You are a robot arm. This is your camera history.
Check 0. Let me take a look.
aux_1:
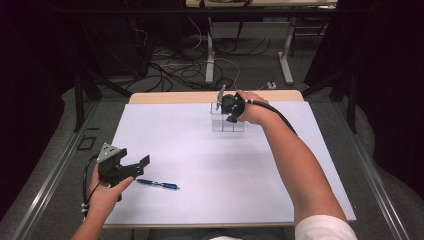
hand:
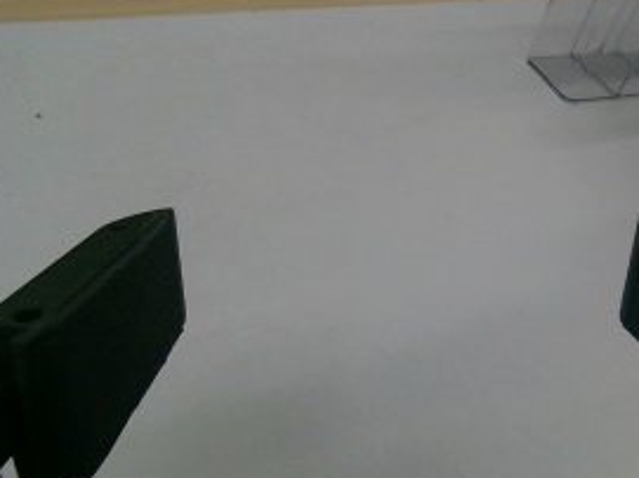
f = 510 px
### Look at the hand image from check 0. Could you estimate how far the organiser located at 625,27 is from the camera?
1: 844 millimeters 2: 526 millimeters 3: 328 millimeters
3

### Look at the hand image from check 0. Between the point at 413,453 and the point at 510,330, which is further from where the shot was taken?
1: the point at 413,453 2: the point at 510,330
2

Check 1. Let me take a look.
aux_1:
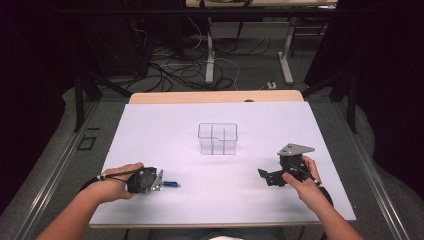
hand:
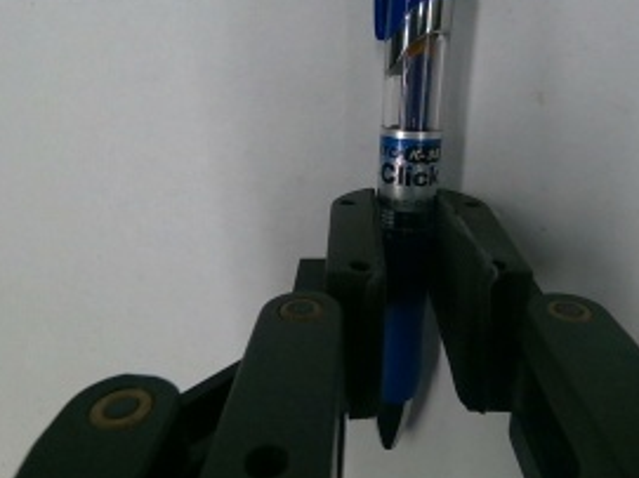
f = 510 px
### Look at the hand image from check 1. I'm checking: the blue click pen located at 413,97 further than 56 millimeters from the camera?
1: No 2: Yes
2

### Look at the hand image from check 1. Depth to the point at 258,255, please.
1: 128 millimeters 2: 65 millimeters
1

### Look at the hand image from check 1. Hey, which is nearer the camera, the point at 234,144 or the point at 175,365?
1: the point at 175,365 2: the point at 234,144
2

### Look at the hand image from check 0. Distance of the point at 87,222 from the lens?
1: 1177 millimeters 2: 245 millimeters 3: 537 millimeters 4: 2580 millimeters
2

